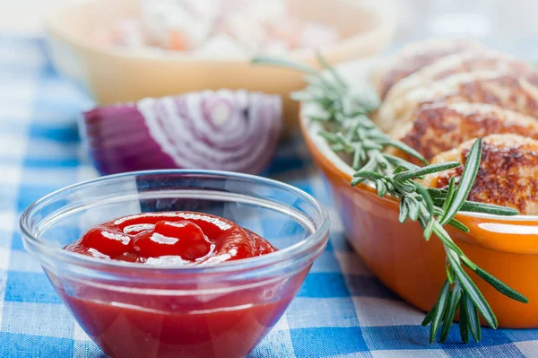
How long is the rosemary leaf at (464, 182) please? 0.026 m.
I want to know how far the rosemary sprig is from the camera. 0.309 m.
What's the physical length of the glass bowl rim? 0.081 m.
